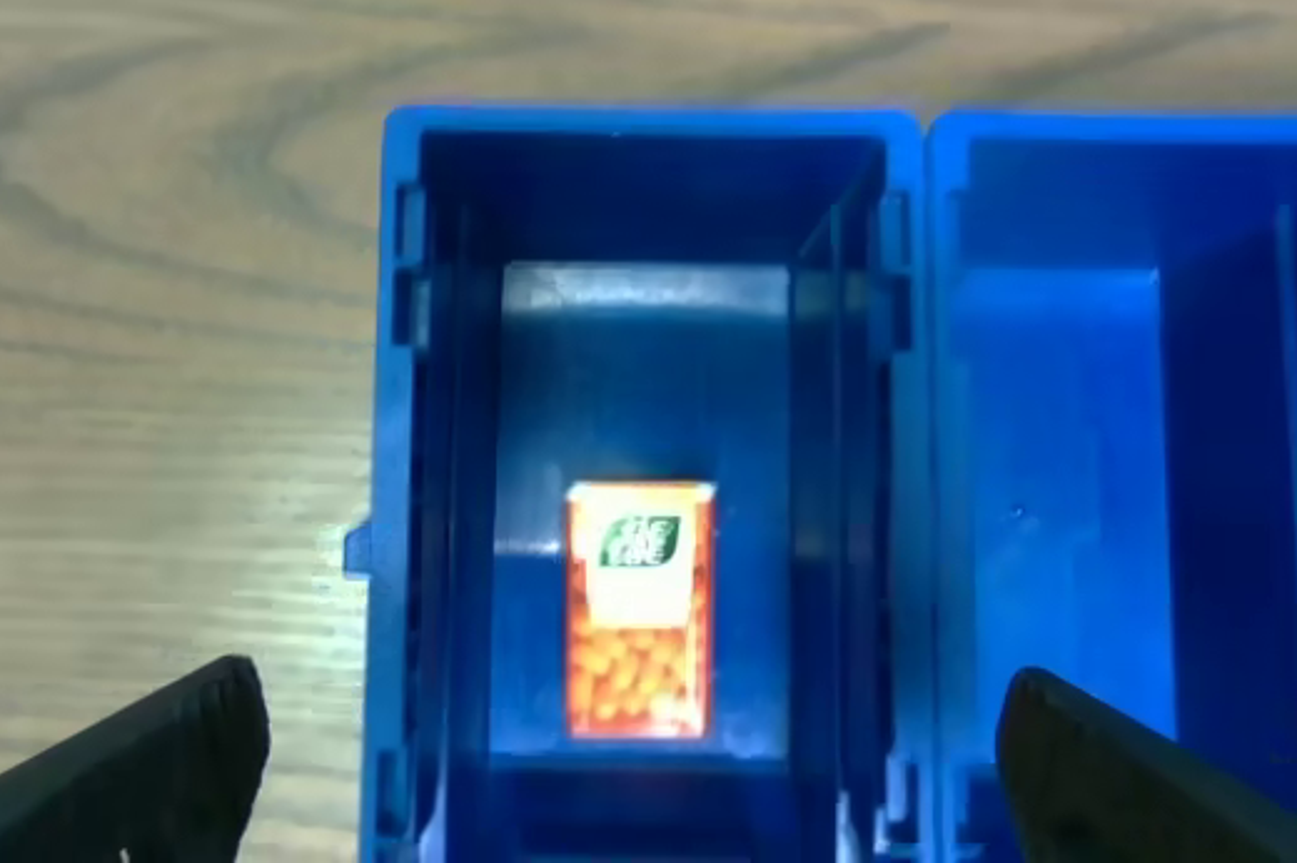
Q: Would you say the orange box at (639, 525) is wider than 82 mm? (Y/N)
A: N.
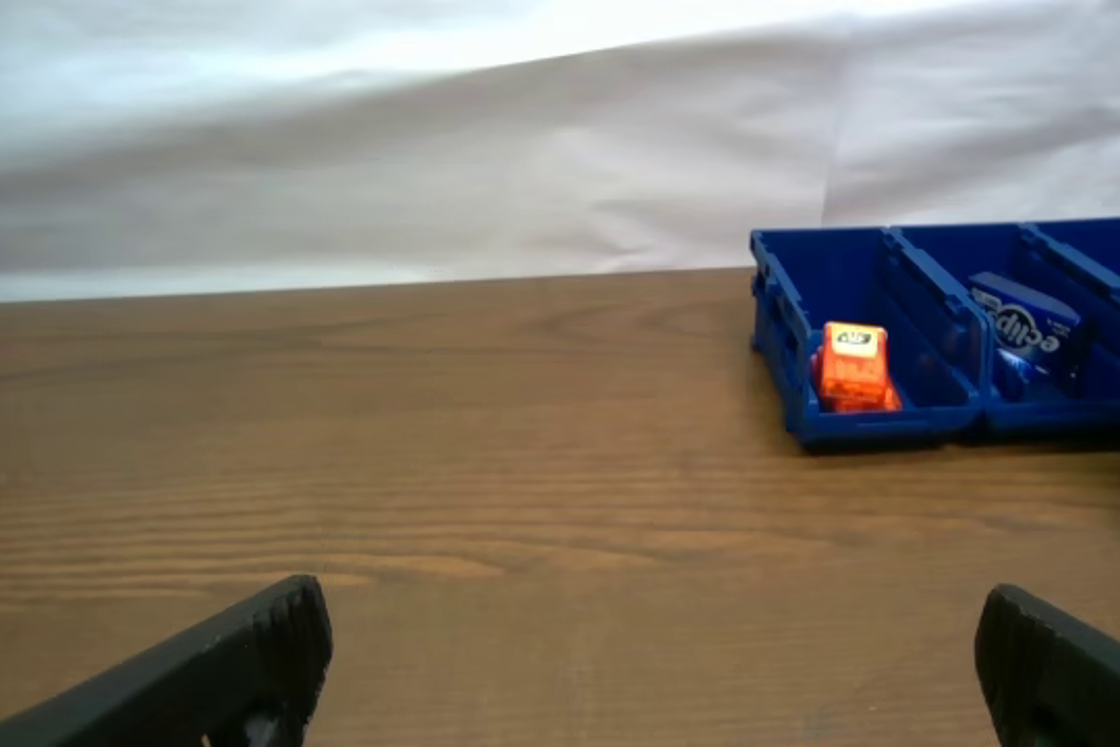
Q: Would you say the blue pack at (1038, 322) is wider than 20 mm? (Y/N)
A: Y.
